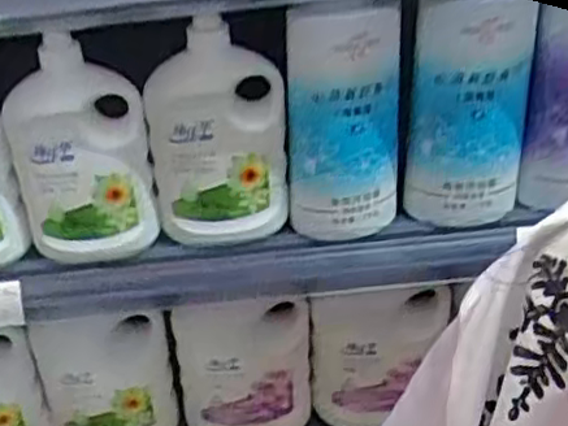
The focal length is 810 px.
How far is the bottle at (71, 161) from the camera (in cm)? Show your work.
Opposite edges: (59, 31), (94, 262)
Physical size ≈ 21.7 cm
Apparent size = √((94 - 59)² + (262 - 31)²) = 234 px
Distance = focal length · physical size / apparent size = 810 · 21.7 / 234 = 75.1 cm
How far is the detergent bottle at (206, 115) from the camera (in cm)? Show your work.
Opposite edges: (209, 14), (223, 244)
Physical size ≈ 21.4 cm
Apparent size = √((223 - 209)² + (244 - 14)²) = 230 px
Distance = focal length · physical size / apparent size = 810 · 21.4 / 230 = 75.4 cm
